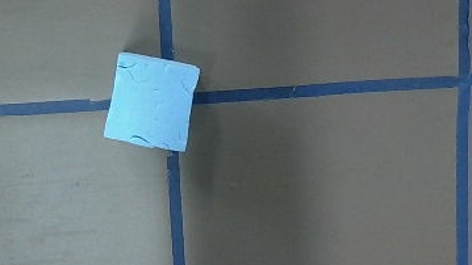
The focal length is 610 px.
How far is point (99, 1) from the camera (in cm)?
48.0
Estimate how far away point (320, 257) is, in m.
0.51
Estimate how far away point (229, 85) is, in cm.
49.1
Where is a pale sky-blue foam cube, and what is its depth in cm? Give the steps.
Location: (150, 109)
Edge pixels: (143, 146), (160, 59)
Size in pixels = √((160 - 143)² + (146 - 59)²) = 89 px
Physical size ≈ 6.3 cm
Distance = focal length · physical size / size in pixels = 610 · 6.3 / 89 = 43.2 cm
